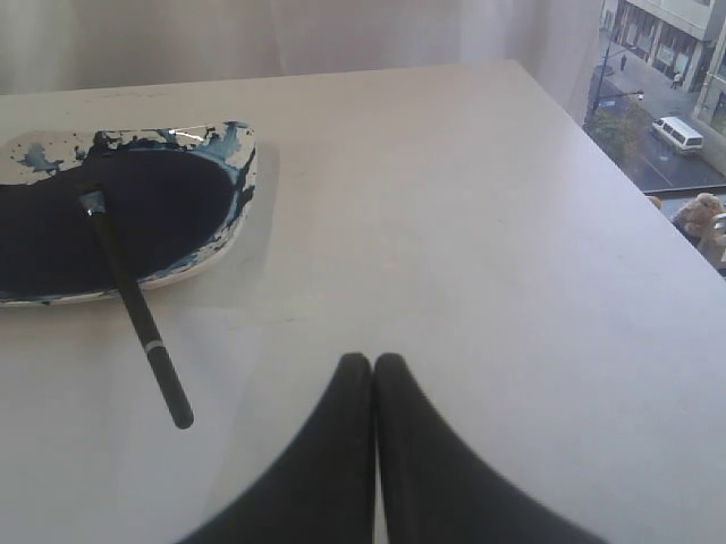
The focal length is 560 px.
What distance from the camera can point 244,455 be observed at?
0.915 ft

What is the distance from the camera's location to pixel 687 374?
0.307 m

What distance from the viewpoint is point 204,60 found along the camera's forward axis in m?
0.757

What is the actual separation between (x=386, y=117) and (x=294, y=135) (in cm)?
10.1

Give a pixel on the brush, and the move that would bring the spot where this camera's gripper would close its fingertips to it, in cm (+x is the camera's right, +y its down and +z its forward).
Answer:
(137, 311), offset (-12.6, 0.2, 19.4)

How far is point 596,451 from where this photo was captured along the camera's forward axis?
0.892 feet

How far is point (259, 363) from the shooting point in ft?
1.070

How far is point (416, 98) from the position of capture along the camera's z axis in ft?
2.066

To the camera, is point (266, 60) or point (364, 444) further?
point (266, 60)

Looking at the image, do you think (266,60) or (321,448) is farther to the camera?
(266,60)

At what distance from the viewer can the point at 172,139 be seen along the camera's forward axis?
53.0 cm

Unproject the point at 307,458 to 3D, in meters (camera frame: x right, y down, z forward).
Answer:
(-0.007, 0.030, 0.079)

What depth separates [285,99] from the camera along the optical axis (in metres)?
0.643

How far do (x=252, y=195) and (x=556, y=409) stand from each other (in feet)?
0.876

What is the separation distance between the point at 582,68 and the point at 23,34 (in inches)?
29.37

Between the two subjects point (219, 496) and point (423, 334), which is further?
point (423, 334)

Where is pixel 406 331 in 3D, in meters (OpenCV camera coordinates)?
(0.028, 0.051, 0.341)

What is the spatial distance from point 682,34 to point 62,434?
127.72 inches
